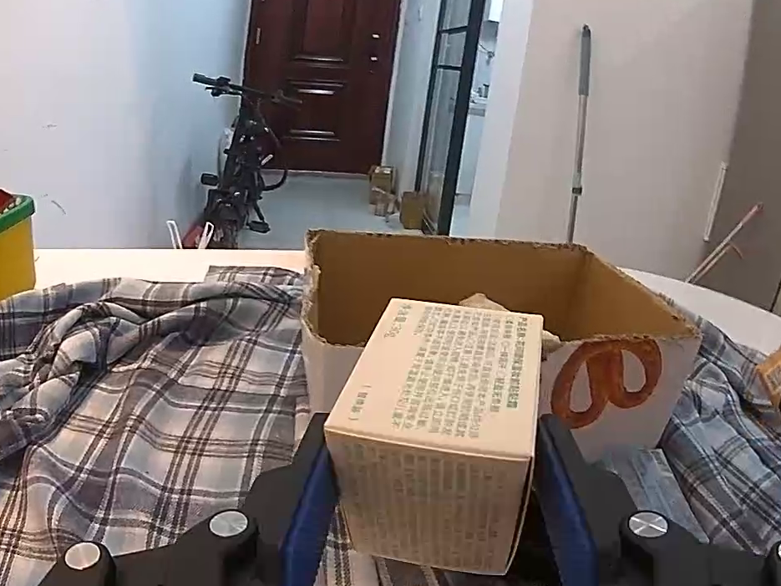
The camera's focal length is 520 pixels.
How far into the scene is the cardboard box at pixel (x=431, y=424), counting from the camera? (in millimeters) 101
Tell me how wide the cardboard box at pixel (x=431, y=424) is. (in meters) 0.041
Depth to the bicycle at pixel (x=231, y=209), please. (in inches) 74.7
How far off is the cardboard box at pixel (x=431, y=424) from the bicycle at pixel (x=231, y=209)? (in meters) 2.001
